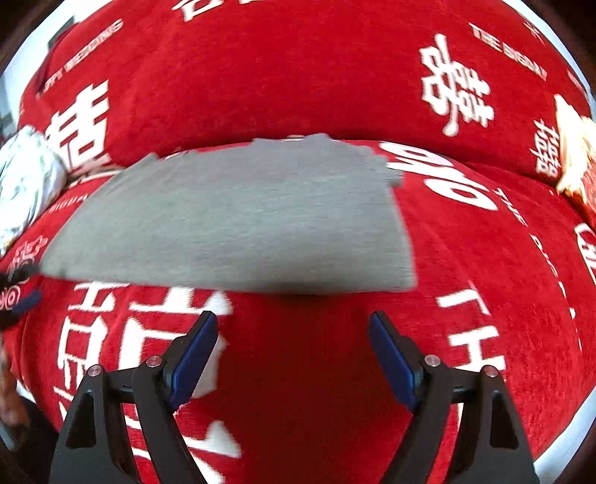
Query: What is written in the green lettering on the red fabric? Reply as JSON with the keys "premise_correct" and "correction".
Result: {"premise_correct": false, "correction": "The lettering on the red fabric is white, not green."}
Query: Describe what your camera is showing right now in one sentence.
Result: A folded piece of grey cloth lies on red fabric printed with white characters and English words, with dark gripper jaws in the foreground.
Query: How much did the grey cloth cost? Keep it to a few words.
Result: Can't tell from the photo.
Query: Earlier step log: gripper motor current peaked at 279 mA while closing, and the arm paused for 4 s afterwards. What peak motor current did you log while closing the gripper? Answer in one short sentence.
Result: The gripper motor current peaked at 279 mA.
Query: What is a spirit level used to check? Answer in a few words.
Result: Whether a surface is level or plumb.
Query: How far off is the spot at pixel [445, 299] from whoever took this picture?
Result: 13.1 cm
